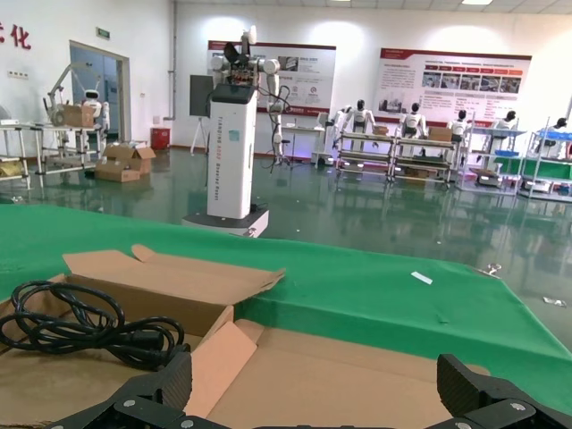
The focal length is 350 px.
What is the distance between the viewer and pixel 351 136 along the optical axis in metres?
5.843

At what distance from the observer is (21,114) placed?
4642mm

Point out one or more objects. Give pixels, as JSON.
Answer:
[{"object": "cord", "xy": [81, 326]}]

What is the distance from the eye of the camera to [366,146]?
6.056 metres

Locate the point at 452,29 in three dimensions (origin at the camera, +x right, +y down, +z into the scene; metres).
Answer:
(2.752, -3.120, 5.786)

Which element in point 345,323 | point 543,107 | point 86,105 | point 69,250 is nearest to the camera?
point 345,323

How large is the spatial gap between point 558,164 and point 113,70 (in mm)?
7170

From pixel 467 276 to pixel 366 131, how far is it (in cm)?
563.6

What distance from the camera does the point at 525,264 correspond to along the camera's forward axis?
2.897 metres

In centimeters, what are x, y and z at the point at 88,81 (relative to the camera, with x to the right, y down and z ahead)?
(-316.5, -213.6, 548.8)

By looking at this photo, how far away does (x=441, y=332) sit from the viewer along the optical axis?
1.560ft

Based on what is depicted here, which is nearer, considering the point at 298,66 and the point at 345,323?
the point at 345,323

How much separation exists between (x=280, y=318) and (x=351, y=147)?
5829mm

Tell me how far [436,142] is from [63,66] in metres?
5.775

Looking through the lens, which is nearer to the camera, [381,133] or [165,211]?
[165,211]

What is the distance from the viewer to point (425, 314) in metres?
0.537

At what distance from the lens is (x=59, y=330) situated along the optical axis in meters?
0.392

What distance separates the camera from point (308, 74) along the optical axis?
20.506 ft
